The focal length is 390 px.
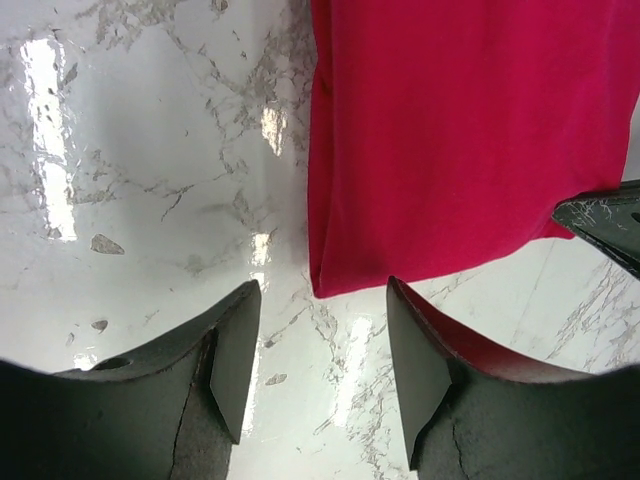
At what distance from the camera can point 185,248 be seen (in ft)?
0.485

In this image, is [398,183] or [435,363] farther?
[398,183]

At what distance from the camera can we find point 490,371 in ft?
0.221

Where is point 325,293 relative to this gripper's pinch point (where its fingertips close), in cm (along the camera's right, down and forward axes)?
(0.2, 0.4, 2.1)

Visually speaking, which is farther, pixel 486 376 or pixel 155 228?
pixel 155 228

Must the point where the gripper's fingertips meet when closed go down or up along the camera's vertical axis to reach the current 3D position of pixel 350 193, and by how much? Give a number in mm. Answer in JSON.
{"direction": "up", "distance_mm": 36}

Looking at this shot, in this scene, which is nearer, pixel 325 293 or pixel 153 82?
pixel 153 82

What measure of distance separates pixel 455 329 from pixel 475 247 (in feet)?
0.298

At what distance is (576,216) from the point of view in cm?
20.4

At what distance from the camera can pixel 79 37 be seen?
109 millimetres

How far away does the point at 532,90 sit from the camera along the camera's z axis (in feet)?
0.520

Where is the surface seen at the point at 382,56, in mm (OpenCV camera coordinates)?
(18, -60, 125)

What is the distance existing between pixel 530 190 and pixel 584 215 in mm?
44

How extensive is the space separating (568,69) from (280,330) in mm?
169

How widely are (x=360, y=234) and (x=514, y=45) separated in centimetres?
9.1

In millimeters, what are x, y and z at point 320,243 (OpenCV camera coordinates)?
(-2, 1, 159)

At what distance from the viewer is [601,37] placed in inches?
6.46

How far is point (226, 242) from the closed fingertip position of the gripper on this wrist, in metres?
0.042

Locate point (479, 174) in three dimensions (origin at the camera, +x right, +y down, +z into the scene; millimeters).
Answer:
(64, -28, 163)

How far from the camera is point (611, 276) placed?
0.926 feet

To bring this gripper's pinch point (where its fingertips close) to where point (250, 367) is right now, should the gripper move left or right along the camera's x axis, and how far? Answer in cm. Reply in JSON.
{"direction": "left", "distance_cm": 2.3}

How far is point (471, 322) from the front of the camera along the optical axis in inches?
9.43

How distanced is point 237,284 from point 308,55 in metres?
0.092

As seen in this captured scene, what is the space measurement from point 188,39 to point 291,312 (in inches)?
4.57

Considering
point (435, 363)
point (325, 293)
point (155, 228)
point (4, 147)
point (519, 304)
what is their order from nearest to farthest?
point (435, 363) < point (4, 147) < point (155, 228) < point (325, 293) < point (519, 304)

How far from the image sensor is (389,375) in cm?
23.1

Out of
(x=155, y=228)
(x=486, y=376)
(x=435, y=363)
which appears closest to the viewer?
(x=486, y=376)
